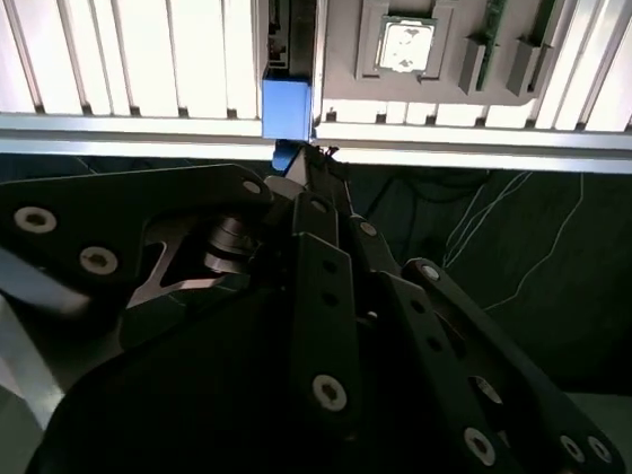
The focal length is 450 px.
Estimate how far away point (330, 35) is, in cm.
31.4
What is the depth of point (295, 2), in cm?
17.1
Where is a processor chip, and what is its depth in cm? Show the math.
Location: (405, 41)
Edges: (400, 71), (409, 19)
Size in pixels = √((409 - 400)² + (71 - 19)²) = 53 px
Physical size ≈ 3.4 cm
Depth = focal length · physical size / size in pixels = 450 · 3.4 / 53 = 28.9 cm
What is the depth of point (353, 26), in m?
0.310
